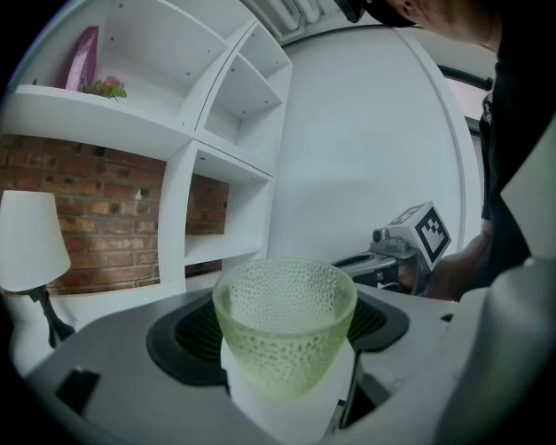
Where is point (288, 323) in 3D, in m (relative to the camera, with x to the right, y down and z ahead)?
(0.009, 0.092, 0.105)

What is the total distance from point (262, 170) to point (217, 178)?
19.6 cm

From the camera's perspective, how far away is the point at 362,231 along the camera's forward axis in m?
0.481

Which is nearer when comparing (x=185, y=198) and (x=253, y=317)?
(x=253, y=317)

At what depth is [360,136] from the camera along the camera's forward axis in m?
0.474

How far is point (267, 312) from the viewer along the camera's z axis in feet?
0.344

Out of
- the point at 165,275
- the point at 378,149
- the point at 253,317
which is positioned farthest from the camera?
the point at 378,149

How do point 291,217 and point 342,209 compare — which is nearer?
point 342,209

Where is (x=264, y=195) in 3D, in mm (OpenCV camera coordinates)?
(-46, -92, 457)

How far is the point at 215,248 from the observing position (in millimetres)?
348

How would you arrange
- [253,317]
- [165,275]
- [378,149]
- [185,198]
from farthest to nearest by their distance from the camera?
[378,149] > [165,275] > [185,198] > [253,317]

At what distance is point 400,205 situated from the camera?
0.406m

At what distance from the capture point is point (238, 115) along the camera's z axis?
1.705 ft

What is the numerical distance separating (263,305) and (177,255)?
0.228 meters

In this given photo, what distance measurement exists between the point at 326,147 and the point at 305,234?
41.3 cm

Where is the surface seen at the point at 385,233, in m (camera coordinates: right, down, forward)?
(0.158, 0.016, 0.166)

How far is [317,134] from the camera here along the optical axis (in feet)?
1.871

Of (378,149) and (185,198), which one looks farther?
(378,149)

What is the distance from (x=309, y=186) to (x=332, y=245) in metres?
0.283

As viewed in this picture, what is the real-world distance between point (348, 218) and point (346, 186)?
13.1 centimetres

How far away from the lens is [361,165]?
0.480 meters

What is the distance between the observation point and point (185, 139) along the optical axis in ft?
0.714

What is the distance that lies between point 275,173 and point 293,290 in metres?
0.428
